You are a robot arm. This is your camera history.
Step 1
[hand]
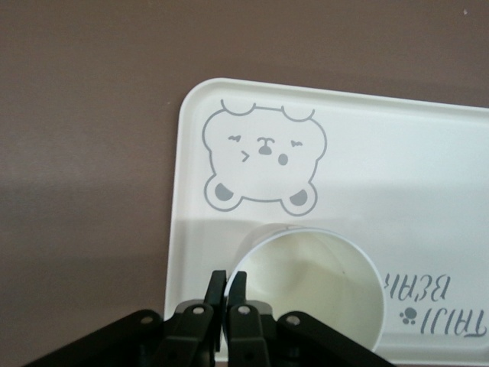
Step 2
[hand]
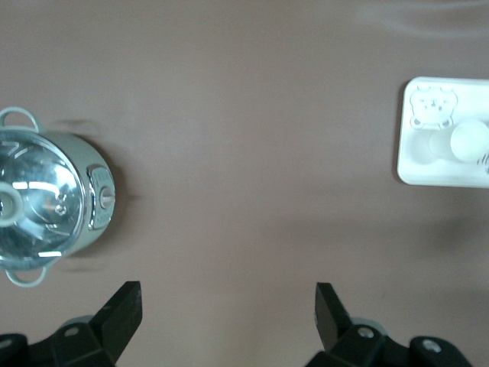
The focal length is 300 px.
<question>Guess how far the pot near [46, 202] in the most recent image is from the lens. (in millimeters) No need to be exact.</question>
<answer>566 millimeters</answer>
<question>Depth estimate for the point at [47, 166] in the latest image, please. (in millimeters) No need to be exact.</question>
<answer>560 millimeters</answer>
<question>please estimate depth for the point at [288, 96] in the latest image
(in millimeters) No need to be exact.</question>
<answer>616 millimeters</answer>
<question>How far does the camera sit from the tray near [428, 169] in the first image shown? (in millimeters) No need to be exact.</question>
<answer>258 millimeters</answer>
